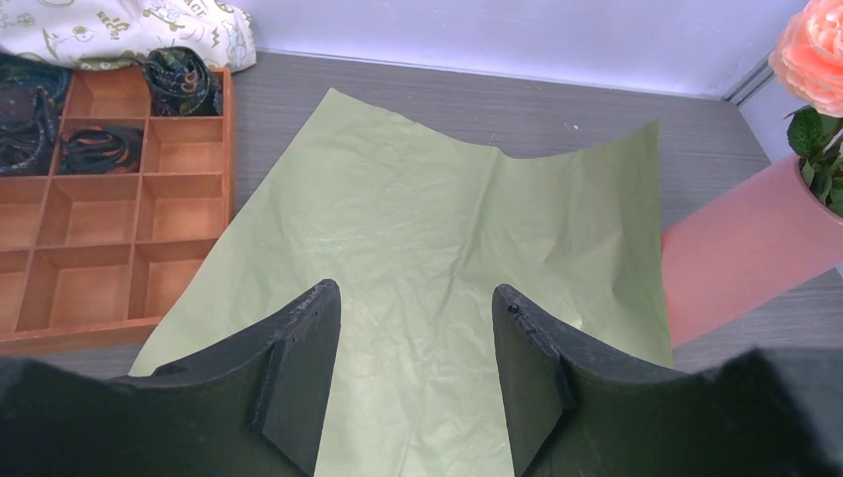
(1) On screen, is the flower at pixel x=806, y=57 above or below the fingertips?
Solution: above
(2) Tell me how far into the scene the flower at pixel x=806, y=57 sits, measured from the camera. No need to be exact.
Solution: ~0.23 m
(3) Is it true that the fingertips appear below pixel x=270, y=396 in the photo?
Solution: no
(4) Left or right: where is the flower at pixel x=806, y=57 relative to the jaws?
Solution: right
